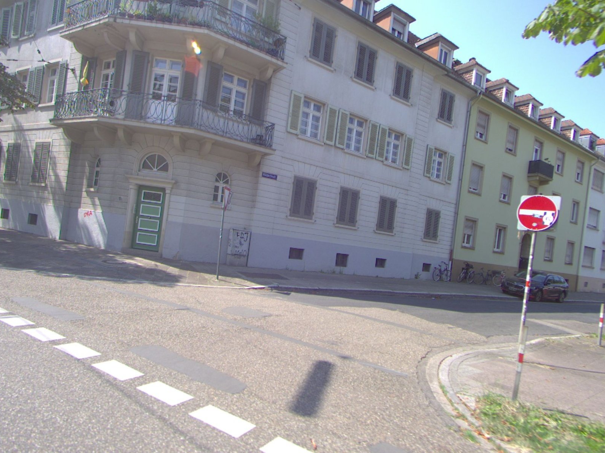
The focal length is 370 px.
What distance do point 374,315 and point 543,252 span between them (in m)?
25.7

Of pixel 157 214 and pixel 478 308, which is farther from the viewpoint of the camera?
pixel 157 214

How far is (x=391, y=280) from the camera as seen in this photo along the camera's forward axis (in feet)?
58.8

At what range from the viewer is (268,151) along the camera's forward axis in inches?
556

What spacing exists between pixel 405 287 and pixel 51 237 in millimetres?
14847

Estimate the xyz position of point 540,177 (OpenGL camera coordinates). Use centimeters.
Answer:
(1661, 330, -2660)

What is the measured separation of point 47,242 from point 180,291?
831cm

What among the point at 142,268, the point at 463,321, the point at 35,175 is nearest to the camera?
the point at 463,321

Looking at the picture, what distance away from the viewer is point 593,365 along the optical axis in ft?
22.4

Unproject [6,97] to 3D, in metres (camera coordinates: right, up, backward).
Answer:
(-8.78, 3.70, -10.99)

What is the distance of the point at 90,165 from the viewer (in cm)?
1449

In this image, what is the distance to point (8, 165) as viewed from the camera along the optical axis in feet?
56.5

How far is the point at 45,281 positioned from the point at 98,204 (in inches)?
267

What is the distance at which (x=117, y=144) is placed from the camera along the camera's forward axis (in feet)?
44.8

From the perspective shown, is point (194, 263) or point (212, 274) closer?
point (212, 274)

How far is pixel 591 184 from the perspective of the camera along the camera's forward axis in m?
32.5

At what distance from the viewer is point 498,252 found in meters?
25.1

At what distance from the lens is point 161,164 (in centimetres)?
1380

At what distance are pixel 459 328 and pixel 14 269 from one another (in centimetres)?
1079

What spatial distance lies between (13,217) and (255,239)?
11343 millimetres

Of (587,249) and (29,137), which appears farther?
(587,249)

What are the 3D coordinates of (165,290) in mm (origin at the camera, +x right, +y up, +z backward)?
(-3318, -1480, -8891)

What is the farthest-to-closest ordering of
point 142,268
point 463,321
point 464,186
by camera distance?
point 464,186 > point 142,268 > point 463,321
